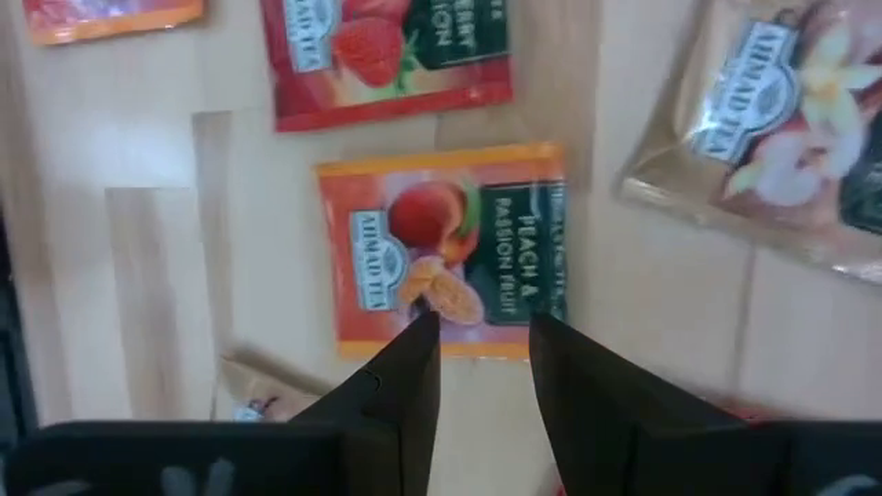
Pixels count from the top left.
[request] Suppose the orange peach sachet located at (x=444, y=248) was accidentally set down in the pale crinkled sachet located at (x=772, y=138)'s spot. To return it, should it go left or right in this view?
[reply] left
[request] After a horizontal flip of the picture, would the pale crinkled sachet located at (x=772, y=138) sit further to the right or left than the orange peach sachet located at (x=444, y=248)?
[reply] left
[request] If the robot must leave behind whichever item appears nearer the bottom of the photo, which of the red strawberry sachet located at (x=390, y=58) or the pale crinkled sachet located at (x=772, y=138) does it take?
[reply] the red strawberry sachet
